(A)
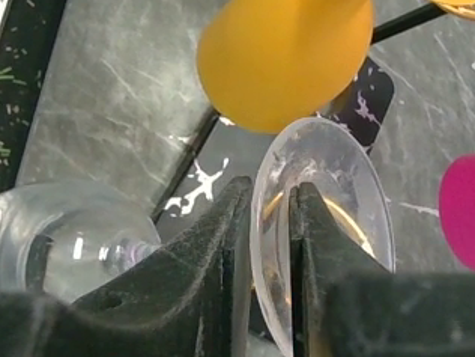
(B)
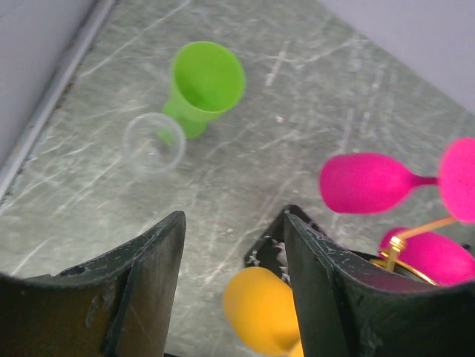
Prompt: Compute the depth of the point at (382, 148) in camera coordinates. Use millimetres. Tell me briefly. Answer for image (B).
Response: 614 millimetres, roughly.

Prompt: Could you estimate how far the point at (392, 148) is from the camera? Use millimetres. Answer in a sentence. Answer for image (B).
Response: The point at (392, 148) sits about 623 millimetres away.

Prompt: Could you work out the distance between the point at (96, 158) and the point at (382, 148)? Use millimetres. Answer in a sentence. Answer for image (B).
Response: They're about 552 millimetres apart.

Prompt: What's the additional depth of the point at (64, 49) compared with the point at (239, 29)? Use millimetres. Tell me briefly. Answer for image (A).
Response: Approximately 124 millimetres.

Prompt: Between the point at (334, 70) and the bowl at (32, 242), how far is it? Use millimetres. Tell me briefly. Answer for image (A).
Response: 224 millimetres

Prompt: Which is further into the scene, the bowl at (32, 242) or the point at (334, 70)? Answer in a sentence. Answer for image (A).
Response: It's the bowl at (32, 242).

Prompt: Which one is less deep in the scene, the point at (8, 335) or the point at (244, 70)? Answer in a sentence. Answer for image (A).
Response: The point at (8, 335) is in front.

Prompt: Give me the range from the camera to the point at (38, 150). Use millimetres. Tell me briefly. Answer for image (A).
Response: Around 398 millimetres.

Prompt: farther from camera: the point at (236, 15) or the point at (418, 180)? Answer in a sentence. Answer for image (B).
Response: My answer is the point at (236, 15).

